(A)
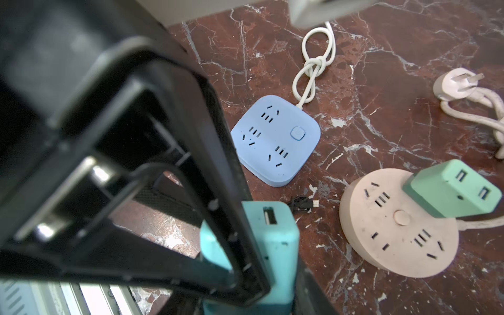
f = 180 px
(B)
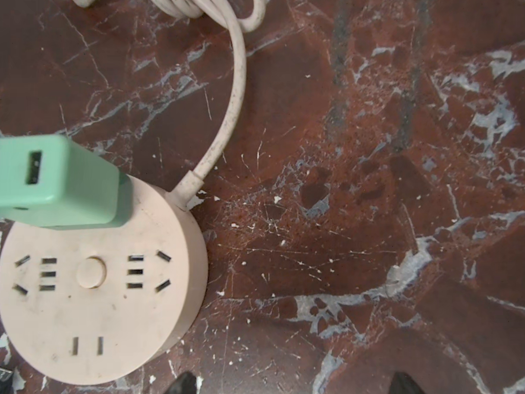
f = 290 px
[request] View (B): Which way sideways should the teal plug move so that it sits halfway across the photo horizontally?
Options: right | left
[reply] right
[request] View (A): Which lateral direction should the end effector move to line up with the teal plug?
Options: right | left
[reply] right
